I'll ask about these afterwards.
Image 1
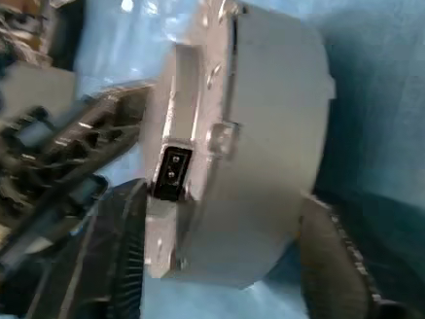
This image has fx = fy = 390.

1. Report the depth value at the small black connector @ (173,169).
Approximately 4.0 inches
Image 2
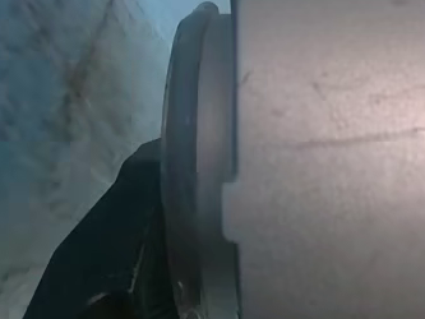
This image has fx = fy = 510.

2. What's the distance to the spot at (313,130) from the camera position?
Approximately 2.3 inches
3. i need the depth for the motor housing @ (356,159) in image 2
Approximately 2.3 inches
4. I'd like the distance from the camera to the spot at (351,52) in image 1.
Approximately 4.3 inches
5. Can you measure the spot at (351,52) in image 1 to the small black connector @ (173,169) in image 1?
Approximately 2.3 inches
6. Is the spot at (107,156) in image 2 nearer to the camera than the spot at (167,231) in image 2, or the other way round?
The spot at (167,231) in image 2
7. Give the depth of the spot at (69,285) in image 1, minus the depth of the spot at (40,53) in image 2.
-2.0 inches
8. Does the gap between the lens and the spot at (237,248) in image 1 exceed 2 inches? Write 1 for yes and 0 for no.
1
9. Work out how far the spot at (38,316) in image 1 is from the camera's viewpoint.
Approximately 2.3 inches
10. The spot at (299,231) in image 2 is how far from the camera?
Approximately 2.3 inches
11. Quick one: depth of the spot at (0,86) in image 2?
Approximately 3.9 inches
